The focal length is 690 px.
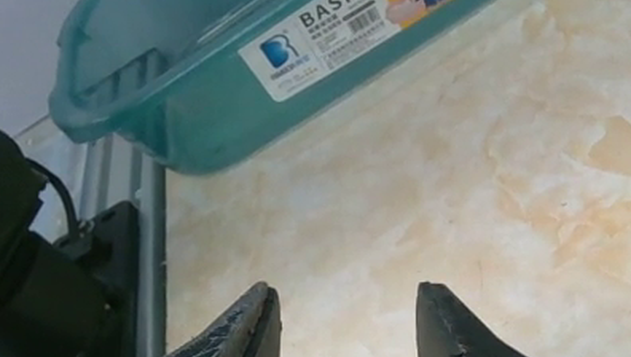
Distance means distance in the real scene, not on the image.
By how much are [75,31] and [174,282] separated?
223 mm

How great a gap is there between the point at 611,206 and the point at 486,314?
0.222 ft

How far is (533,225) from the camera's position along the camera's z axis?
0.287 metres

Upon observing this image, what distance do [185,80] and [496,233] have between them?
0.597ft

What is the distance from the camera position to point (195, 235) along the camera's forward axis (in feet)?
1.366

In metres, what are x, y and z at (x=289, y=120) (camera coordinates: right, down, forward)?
(-0.015, -0.035, 0.422)

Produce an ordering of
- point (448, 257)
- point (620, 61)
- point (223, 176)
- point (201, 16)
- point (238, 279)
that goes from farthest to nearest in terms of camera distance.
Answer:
point (201, 16) → point (223, 176) → point (238, 279) → point (620, 61) → point (448, 257)

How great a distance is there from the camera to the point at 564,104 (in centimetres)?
32.4

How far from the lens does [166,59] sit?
1.907ft

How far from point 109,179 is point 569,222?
0.348 metres

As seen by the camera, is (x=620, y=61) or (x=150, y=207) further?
(x=150, y=207)

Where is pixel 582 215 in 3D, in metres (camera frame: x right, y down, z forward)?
(0.111, 0.015, 0.277)

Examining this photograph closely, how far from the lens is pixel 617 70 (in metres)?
0.320

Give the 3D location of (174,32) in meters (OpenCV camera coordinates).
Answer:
(-0.115, -0.119, 0.581)

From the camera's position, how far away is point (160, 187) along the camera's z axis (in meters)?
0.474

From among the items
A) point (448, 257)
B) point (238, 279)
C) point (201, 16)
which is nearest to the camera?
point (448, 257)

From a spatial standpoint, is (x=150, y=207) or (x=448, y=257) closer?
(x=448, y=257)

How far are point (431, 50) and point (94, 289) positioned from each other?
0.766ft

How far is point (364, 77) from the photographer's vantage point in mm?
413

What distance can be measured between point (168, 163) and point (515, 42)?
221 millimetres

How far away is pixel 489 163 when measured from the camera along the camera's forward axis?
325mm

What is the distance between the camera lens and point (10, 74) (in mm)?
624

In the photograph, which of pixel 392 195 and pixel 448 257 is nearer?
pixel 448 257
